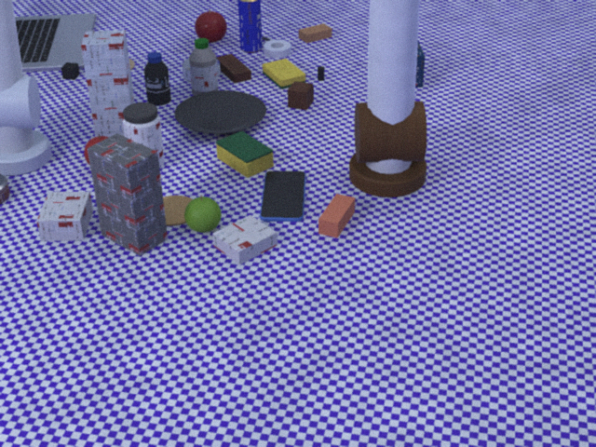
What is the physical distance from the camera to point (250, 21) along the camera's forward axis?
2.152m

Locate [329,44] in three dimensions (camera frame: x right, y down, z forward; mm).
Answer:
(76, -437, 2238)

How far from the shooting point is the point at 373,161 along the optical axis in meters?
1.662

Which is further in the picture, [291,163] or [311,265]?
[291,163]

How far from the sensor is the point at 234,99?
197.6 centimetres

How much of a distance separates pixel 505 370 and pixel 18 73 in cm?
102.4

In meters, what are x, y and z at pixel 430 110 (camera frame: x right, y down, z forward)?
(0.282, -0.240, 1.948)

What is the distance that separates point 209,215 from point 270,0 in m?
1.102

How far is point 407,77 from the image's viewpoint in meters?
1.581

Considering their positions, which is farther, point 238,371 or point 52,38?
point 52,38

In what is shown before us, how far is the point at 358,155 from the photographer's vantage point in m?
1.664

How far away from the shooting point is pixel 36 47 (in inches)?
87.06

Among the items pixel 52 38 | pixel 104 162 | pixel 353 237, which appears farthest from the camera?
pixel 52 38

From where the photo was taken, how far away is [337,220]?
156.0cm

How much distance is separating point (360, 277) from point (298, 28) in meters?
1.029

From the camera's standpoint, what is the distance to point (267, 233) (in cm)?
153.5

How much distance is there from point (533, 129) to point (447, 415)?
83.2 centimetres
